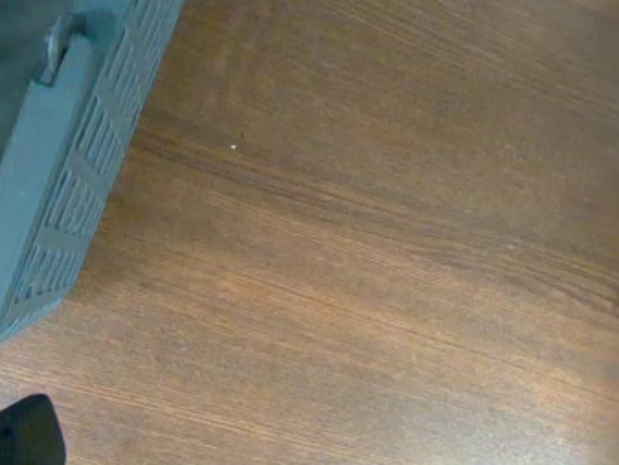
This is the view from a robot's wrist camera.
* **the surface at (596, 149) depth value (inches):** 20.6
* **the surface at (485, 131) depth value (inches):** 20.2
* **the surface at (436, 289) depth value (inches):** 19.4
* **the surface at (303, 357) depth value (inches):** 18.6
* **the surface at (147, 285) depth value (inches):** 18.3
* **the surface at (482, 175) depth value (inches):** 20.0
